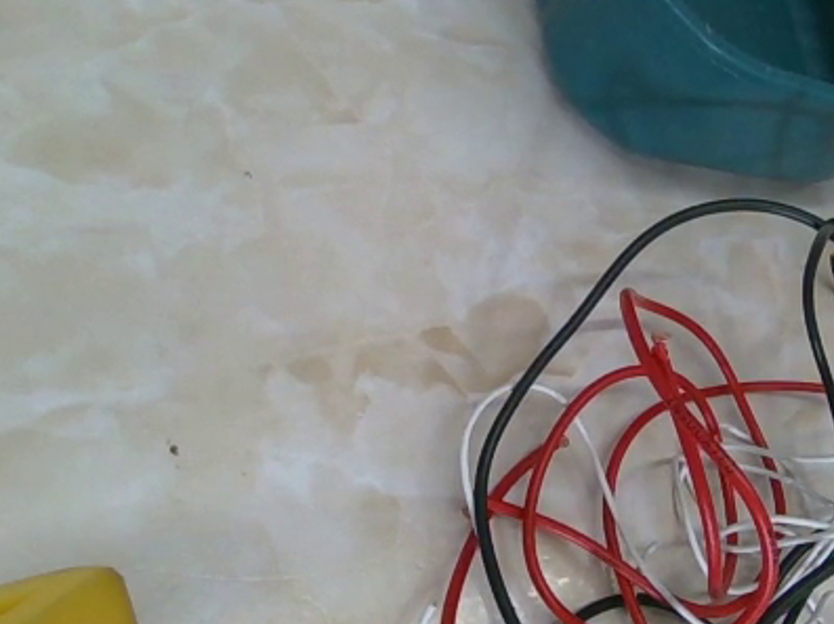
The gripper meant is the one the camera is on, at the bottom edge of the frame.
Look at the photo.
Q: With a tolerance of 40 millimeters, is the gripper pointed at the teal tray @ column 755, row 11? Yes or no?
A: no
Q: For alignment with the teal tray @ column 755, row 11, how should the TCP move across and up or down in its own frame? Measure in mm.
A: right 88 millimeters, then up 34 millimeters
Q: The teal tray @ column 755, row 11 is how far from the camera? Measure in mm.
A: about 344 millimeters
